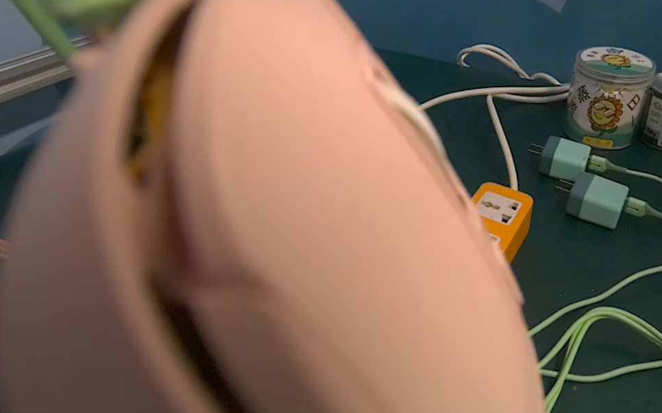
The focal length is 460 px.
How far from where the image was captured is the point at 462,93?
54.8 cm

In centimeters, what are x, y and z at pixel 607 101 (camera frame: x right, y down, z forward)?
(29.2, -10.2, 43.9)

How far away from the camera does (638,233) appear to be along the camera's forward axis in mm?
366

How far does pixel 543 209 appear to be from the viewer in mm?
400

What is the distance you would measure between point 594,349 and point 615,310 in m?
0.030

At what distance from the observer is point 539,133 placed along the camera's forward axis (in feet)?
1.622

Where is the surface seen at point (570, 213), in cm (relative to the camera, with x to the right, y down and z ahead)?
(21.8, 0.7, 39.2)

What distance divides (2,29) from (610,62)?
625 millimetres

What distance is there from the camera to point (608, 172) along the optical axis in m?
0.432

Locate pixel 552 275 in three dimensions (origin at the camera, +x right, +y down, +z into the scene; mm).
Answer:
(175, 52, 344)

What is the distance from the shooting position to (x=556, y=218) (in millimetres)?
390

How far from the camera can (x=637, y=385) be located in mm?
273

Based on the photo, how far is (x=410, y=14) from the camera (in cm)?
71.1

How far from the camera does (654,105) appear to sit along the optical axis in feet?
1.442
